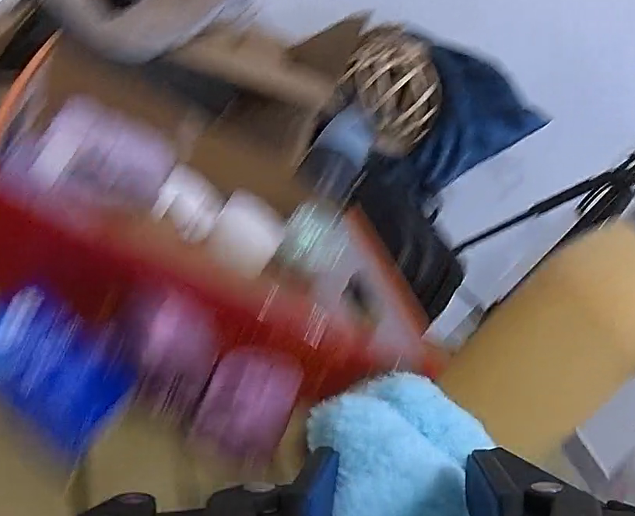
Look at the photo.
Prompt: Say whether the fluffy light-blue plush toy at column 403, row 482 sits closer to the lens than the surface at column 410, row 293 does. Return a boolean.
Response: true

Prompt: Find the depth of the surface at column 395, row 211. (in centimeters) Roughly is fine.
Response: ~66 centimeters

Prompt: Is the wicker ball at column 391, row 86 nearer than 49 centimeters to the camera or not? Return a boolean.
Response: false

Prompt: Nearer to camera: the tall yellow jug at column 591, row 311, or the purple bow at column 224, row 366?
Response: the purple bow

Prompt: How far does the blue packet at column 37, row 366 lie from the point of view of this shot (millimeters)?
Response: ~227 millimeters

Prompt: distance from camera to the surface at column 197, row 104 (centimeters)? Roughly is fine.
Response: ~50 centimeters

